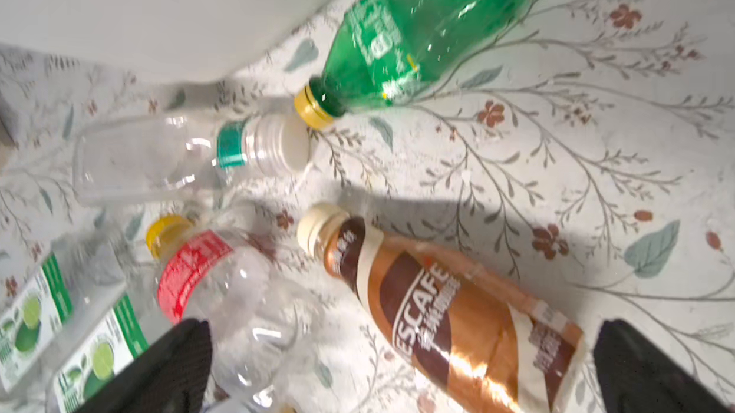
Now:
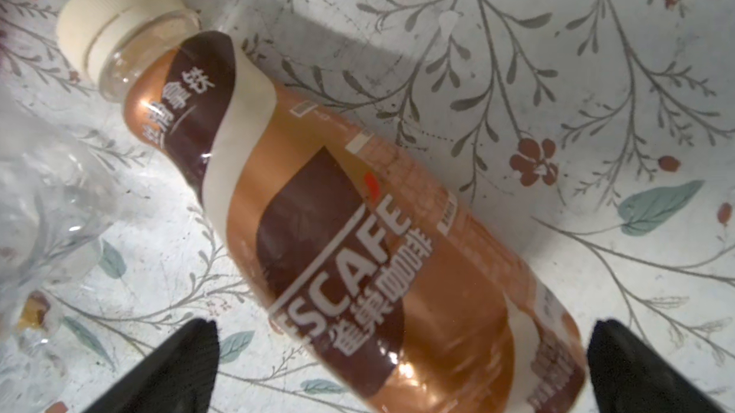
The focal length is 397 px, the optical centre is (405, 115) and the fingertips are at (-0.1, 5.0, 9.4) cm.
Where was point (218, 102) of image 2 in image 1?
[359, 243]
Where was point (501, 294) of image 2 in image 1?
[506, 304]
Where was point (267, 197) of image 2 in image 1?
[380, 278]
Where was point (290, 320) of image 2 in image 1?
[400, 337]
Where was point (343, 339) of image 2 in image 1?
[424, 340]
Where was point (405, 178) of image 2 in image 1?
[445, 256]
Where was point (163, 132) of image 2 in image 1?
[338, 264]
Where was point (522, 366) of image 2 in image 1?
[522, 340]
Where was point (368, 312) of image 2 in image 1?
[432, 321]
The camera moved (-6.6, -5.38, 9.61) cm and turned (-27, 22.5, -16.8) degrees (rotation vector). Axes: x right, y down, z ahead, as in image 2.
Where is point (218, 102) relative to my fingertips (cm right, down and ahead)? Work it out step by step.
In image 1: (359, 243)
Lens distortion: small, but non-square pixels can throw off triangulation
Estimated depth: about 10.2 cm
Right of the camera = (x - centre x) * depth / focal length = (218 - 405) * 10.2 / 397 = -4.8 cm
Down from the camera = (y - centre y) * depth / focal length = (102 - 115) * 10.2 / 397 = -0.3 cm
Offset = (right, down, depth) - fingertips = (-4.8, -0.3, 10.2) - (-0.1, 5.0, 9.4) = (-4.7, -5.3, 0.8) cm
Between the fingers? no
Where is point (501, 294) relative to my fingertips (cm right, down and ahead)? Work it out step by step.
In image 1: (506, 304)
Lens distortion: small
Corrected for the turn = (506, 304) rotated by (27, -22.5, 16.8) degrees = (318, 101)
Disparity in y = 101 - 294 = -193 px
Pixels from centre = 101 - 115 = -14 px
Depth = (focal length * move down - pixels from centre * move ahead) / disparity = (397 * (-5.38) - (-14) * 9.61) / (-193) = (-2135.86 - (-134.54)) / (-193) = -2001.32 / (-193) = 10.4 cm
Right of the camera: about 2.5 cm
Down from the camera: about 4.4 cm
Offset = (right, down, depth) - fingertips = (2.5, 4.4, 10.4) - (-0.1, 5.0, 9.4) = (2.6, -0.6, 1.0) cm
Between the fingers? maybe
